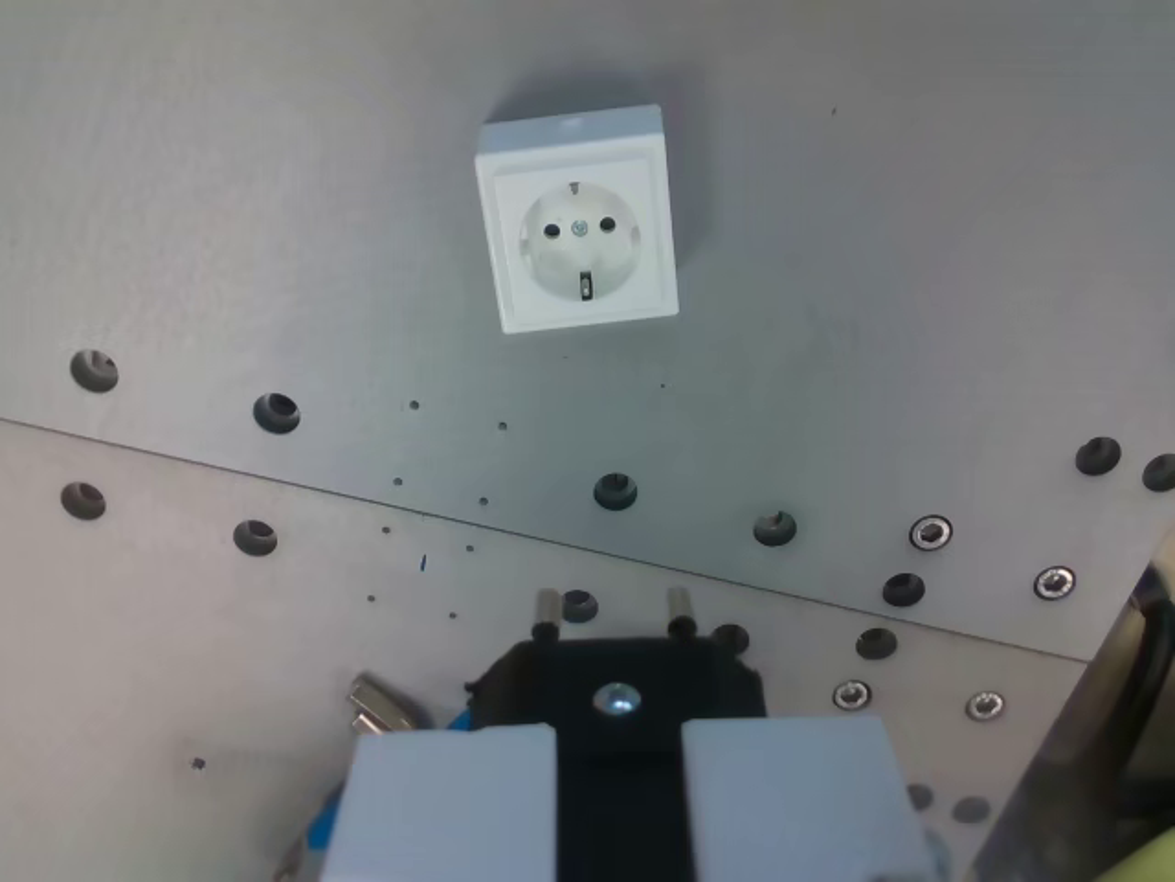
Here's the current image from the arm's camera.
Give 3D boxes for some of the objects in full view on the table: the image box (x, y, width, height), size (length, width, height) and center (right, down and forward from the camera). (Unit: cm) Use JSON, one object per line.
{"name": "white power socket", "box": [476, 105, 201, 228], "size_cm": [6.1, 6.0, 5.2], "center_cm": [-0.2, -7.9, 38.2]}

